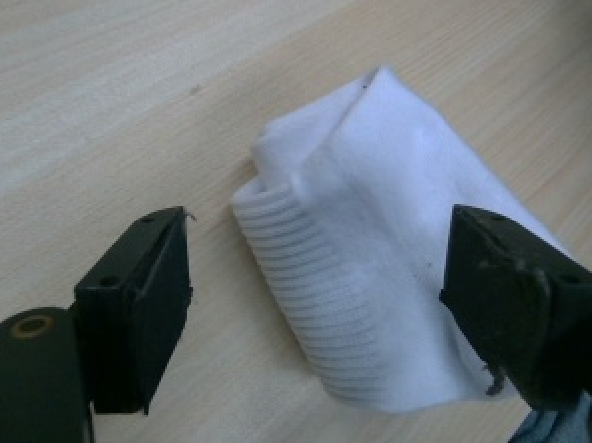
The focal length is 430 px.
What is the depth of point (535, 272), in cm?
7.0
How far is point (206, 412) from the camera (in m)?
0.140
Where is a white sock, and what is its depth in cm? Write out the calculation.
Location: (367, 168)
Endpoints: (297, 336), (482, 164)
Size in the image = sqrt((482 - 297)^2 + (336 - 164)^2) = 253 px
Actual size ≈ 7.8 cm
Depth = focal length * actual size / size in the image = 430 * 7.8 / 253 = 13.3 cm
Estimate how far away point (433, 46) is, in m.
0.190
